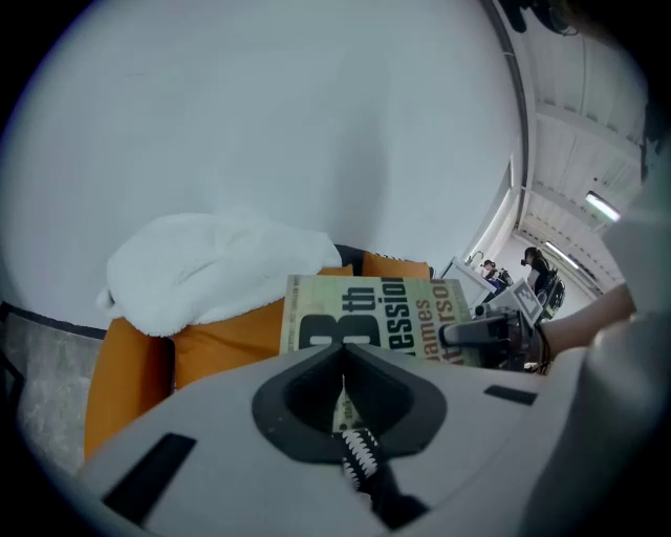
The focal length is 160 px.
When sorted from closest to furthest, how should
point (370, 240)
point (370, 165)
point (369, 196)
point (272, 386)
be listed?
point (272, 386), point (370, 165), point (369, 196), point (370, 240)

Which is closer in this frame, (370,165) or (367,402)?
(367,402)

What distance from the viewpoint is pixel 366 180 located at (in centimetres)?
50.3

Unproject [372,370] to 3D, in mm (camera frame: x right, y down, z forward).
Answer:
(18, 52, 71)

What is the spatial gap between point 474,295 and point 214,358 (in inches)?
73.86

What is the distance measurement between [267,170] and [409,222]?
678 millimetres

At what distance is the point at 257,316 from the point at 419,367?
0.30m

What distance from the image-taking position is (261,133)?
0.29 m

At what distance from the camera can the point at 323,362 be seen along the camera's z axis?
0.258ft

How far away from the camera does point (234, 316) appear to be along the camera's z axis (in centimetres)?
26.3

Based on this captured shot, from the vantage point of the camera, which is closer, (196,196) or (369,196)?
(196,196)

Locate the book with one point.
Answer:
(388, 314)

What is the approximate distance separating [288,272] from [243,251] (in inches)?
4.18

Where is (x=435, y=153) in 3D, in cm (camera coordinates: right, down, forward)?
(45.7, -53.2, 57.3)

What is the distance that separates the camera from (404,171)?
1.824ft

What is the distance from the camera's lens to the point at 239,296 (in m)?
0.27

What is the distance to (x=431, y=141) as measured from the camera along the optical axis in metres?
0.52

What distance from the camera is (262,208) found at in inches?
15.34
